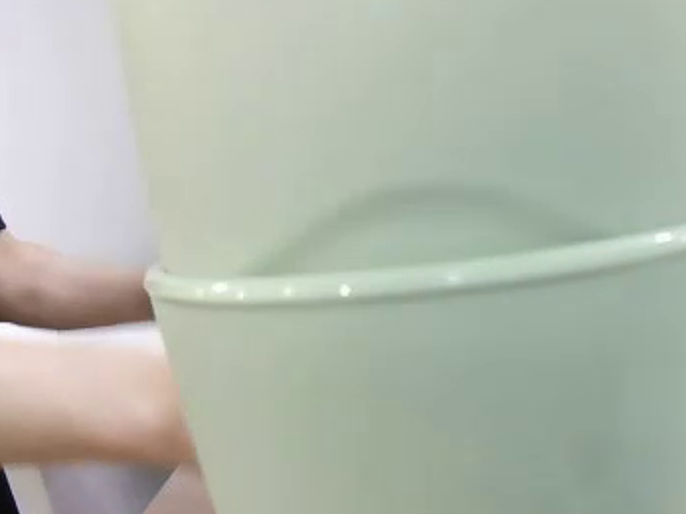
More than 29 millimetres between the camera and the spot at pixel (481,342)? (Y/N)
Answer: Y.
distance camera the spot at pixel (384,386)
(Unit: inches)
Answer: 2.6 inches.
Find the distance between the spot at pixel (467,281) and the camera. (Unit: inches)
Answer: 2.5 inches.
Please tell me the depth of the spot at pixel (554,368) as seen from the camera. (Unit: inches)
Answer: 2.6 inches.
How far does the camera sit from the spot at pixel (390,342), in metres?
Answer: 0.066 metres.
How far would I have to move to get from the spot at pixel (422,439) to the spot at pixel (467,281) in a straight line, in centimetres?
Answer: 1.7 centimetres.
